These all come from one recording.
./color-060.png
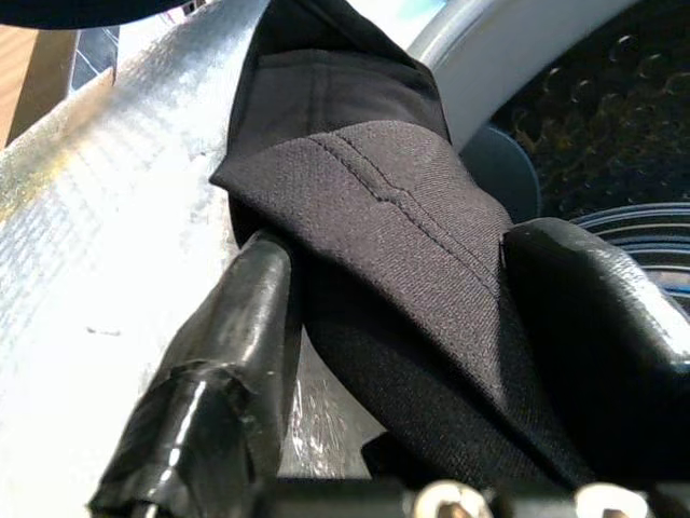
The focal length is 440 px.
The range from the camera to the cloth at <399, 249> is 8.5 centimetres.
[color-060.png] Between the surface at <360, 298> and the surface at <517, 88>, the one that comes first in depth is the surface at <360, 298>.
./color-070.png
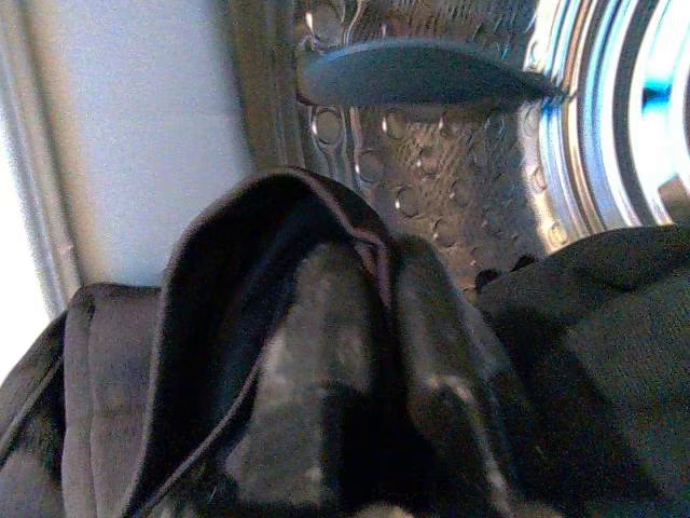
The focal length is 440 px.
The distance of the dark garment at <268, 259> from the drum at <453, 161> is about 33.9 centimetres.
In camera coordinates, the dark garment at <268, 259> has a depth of 9.6 centimetres.
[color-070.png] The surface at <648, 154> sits 42.4 centimetres from the camera.
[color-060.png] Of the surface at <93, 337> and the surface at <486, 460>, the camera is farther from the surface at <93, 337>.
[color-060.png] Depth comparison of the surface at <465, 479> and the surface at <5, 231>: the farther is the surface at <5, 231>.
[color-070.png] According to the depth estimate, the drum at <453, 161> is 40.3 centimetres from the camera.
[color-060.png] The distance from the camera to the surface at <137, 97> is 23.6 centimetres.
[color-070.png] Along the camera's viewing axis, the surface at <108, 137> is 14.8 centimetres out.
